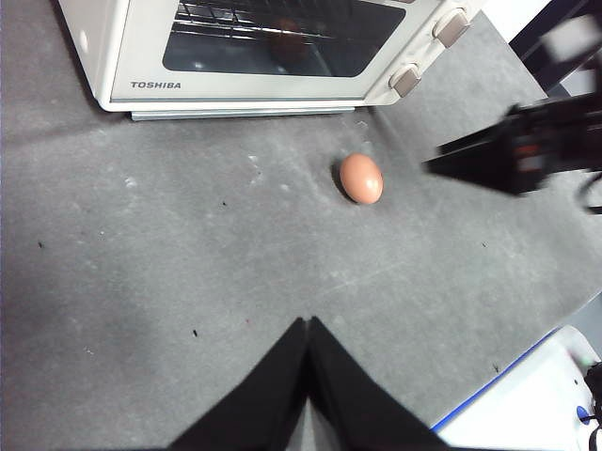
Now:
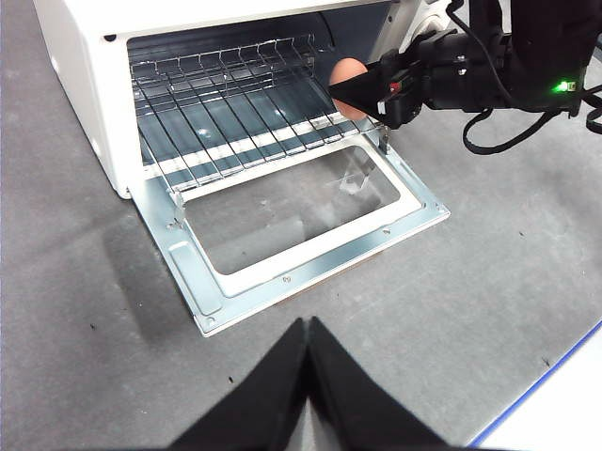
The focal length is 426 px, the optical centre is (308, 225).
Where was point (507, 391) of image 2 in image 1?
[461, 389]
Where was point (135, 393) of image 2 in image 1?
[83, 329]
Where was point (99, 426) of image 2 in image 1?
[33, 359]
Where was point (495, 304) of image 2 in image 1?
[457, 306]
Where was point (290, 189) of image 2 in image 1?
[279, 151]
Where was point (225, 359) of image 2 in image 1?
[191, 310]
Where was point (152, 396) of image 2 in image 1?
[103, 336]
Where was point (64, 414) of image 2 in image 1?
out of view
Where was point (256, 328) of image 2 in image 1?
[228, 283]
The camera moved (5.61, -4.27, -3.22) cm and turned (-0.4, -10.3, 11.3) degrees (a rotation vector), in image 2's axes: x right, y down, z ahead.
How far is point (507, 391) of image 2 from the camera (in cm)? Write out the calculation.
Same point in image 1: (461, 389)
Lens distortion: small
Without the rotation = (461, 389) rotated by (0.4, 10.3, -11.3) degrees = (586, 357)
Parallax in x = 586 − 507 = 79 px
Pixels from centre = 586 − 308 = 278 px
Depth = (focal length × move right − pixels from centre × move ahead) ÷ parallax = (426 × 5.61 − 278 × (-3.22)) ÷ 79 = (2389.86 − (-895.16)) ÷ 79 = 3285.02 ÷ 79 = 41.6 cm
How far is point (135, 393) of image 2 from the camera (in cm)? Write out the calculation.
Same point in image 1: (83, 329)
Lens distortion: small
Without the rotation = (83, 329) rotated by (0.4, 10.3, -11.3) degrees = (195, 351)
Parallax in x = 195 − 135 = 60 px
Pixels from centre = 195 − 308 = -113 px
Depth = (focal length × move right − pixels from centre × move ahead) ÷ parallax = (426 × 5.61 − (-113) × (-3.22)) ÷ 60 = (2389.86 − 363.86) ÷ 60 = 2026 ÷ 60 = 33.8 cm
